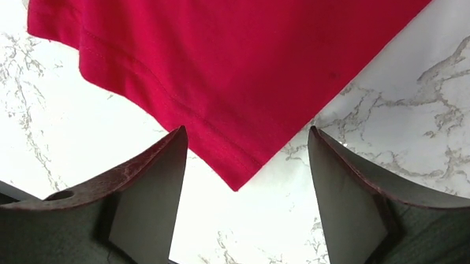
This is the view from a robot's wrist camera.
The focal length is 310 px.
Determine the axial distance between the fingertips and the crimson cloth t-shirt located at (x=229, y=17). approximately 0.035 meters
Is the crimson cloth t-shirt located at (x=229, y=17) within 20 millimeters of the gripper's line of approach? no
